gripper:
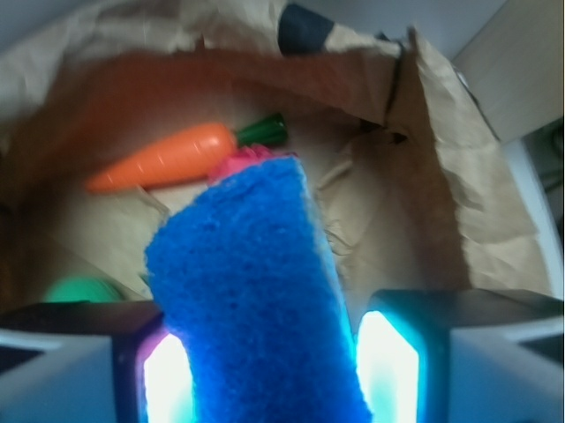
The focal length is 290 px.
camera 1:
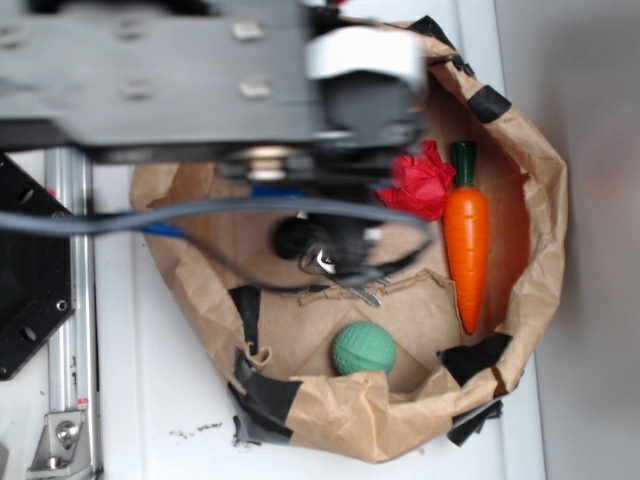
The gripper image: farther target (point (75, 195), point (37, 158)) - point (75, 195)
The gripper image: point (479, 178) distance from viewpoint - 86 millimetres
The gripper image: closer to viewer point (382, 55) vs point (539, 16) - point (382, 55)
